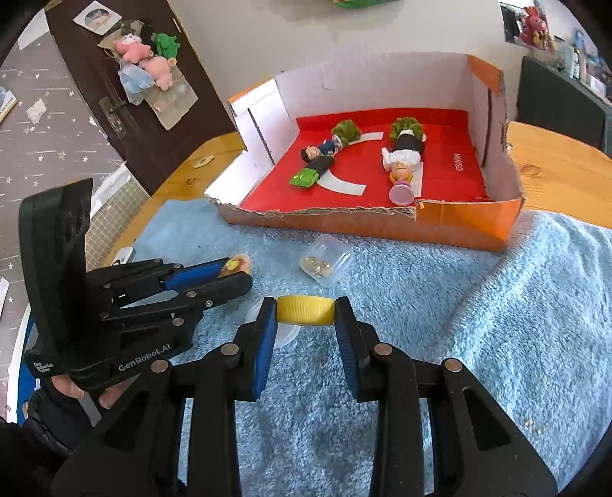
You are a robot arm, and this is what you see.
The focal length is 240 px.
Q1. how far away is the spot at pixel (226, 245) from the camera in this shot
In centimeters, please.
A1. 23.7

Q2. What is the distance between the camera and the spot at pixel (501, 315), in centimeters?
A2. 10.4

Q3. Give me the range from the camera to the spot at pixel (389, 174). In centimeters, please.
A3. 22.1

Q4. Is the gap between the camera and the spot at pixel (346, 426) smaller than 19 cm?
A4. Yep

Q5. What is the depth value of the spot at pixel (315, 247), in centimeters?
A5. 19.3

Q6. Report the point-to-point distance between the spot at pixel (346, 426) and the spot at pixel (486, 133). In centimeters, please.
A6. 27.1

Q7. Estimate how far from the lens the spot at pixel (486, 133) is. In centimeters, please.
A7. 16.2

